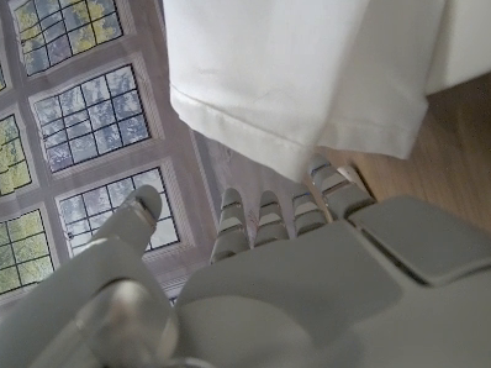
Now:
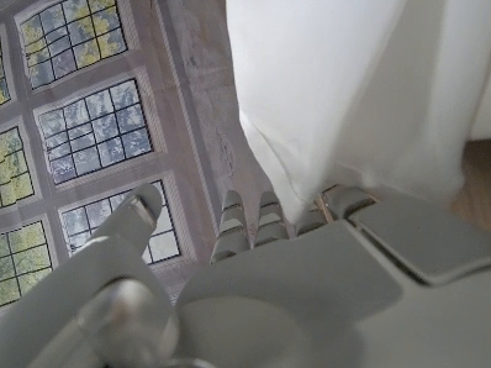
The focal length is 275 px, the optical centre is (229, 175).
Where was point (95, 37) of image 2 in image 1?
[90, 22]
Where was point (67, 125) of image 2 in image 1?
[63, 112]
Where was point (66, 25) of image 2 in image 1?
[60, 10]
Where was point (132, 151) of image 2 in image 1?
[129, 138]
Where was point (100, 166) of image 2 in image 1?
[97, 153]
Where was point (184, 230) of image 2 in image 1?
[183, 217]
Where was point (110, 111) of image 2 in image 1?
[106, 98]
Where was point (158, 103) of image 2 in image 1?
[155, 89]
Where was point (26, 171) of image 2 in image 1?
[23, 159]
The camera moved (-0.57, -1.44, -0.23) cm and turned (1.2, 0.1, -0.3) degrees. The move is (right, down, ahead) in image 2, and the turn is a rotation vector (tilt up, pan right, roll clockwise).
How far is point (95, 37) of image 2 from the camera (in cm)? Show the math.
In image 1: (90, 22)
Lens distortion: small, but non-square pixels can throw off triangulation
Depth by eye ≈ 64.6 cm
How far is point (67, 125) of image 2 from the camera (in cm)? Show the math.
In image 1: (63, 112)
Lens distortion: small, but non-square pixels can throw off triangulation
Depth by eye ≈ 65.5 cm
